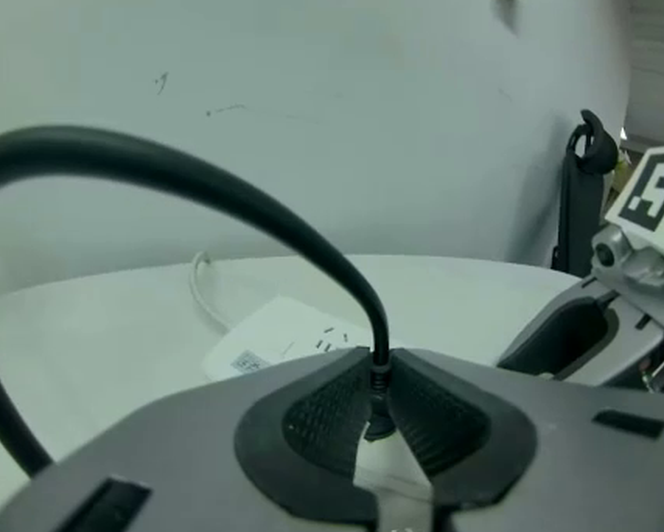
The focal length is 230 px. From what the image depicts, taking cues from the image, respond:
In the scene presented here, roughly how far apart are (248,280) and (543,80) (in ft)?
2.683

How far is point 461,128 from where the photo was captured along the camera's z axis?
1.138ft

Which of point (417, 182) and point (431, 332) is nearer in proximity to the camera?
point (431, 332)

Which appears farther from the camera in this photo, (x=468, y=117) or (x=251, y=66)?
(x=468, y=117)

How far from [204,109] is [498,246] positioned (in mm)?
745

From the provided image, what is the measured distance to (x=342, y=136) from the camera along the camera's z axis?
29.8cm

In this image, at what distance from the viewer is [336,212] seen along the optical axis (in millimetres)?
354

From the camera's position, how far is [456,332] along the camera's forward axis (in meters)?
0.239

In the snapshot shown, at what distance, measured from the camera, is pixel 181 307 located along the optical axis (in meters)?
0.239

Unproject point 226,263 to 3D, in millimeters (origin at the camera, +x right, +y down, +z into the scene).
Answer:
(-141, -1, 312)

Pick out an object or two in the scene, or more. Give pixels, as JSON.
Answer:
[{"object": "black plug", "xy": [377, 413]}]

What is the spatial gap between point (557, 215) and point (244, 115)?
111.7 cm

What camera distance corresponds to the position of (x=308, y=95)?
0.843ft

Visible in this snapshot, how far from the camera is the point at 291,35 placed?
0.210 meters

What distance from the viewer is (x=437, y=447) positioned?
0.072 metres

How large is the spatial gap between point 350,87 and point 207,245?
28.9cm

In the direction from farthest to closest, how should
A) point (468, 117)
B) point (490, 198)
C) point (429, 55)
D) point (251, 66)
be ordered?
point (490, 198) → point (468, 117) → point (429, 55) → point (251, 66)

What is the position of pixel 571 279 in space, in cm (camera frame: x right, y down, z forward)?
(49.3, 4.8, 34.1)
